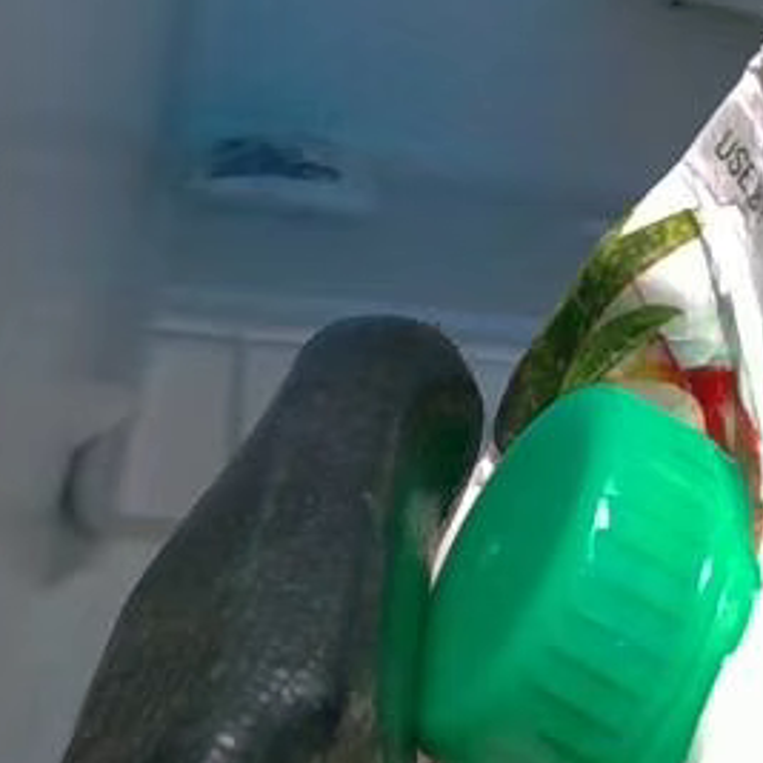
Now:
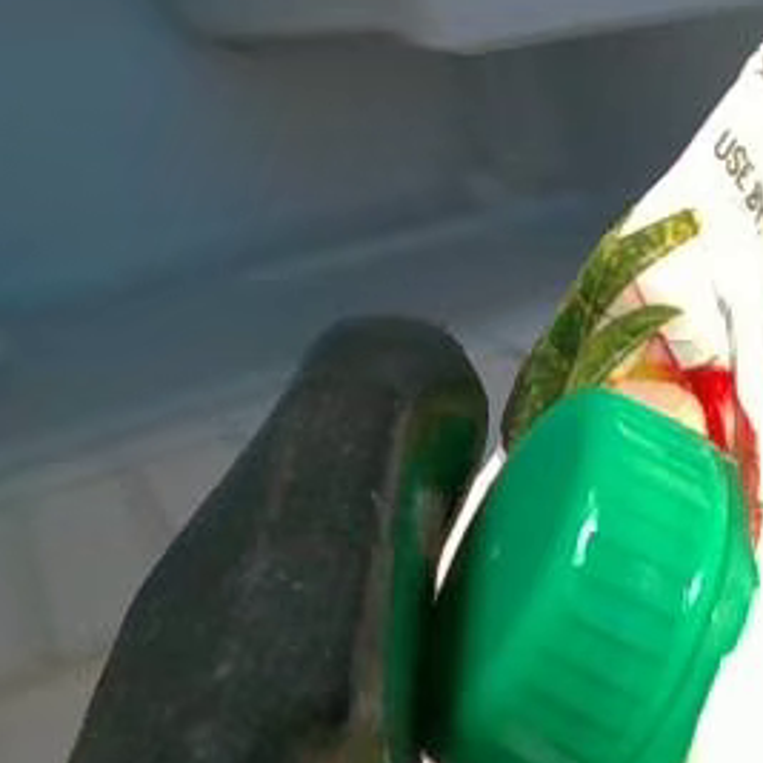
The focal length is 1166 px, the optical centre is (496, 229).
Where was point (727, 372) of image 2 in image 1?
moved
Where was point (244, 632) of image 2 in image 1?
on the gripper
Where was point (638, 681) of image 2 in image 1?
moved
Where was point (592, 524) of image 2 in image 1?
moved
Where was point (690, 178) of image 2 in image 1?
on the gripper
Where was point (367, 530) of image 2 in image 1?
on the gripper
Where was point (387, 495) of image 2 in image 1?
on the gripper
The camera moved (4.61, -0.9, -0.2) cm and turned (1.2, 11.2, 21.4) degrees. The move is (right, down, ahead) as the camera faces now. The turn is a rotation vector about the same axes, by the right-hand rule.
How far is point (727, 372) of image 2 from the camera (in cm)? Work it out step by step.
Match in image 1: it moved, so can't triangulate
Depth by eye ~ 8.3 cm
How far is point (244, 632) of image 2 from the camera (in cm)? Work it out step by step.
Match in image 1: it moves with the camera, so can't triangulate
Depth by eye ~ 6.0 cm
